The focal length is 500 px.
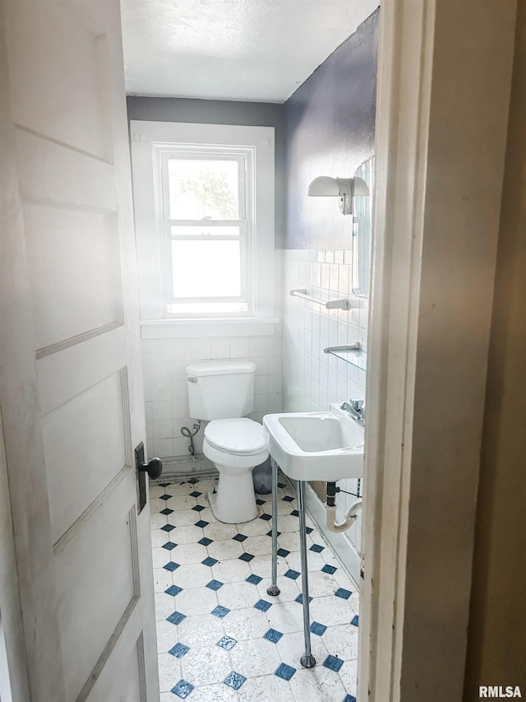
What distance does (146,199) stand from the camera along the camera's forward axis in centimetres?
303

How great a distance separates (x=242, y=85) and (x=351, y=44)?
0.85m

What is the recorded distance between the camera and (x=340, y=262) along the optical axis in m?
2.26

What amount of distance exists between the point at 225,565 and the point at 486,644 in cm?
188

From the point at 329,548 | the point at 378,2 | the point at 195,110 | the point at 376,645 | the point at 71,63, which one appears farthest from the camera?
the point at 195,110

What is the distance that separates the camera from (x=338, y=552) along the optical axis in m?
2.40

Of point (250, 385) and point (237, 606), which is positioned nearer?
point (237, 606)

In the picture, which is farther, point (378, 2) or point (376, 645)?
point (378, 2)

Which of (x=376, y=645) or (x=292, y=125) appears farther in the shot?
(x=292, y=125)

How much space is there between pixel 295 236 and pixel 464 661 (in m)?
2.51

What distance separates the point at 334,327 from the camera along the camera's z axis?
2357 mm

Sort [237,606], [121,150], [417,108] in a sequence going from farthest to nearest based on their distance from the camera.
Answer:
1. [237,606]
2. [121,150]
3. [417,108]

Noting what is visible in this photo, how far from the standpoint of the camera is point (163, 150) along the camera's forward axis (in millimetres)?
3041

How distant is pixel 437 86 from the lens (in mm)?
539

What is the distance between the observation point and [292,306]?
305 cm

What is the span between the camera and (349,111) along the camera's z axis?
6.75 ft

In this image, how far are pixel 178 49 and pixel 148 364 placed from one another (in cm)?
174

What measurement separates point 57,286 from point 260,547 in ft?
6.75

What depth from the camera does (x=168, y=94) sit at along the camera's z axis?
287 cm

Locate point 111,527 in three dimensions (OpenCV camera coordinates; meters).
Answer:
(-0.31, 0.36, 1.02)

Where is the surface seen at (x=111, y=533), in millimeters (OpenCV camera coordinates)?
(-309, 372, 1021)

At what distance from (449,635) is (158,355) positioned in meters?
2.69

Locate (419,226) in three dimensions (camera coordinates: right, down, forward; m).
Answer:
(0.18, -0.14, 0.57)
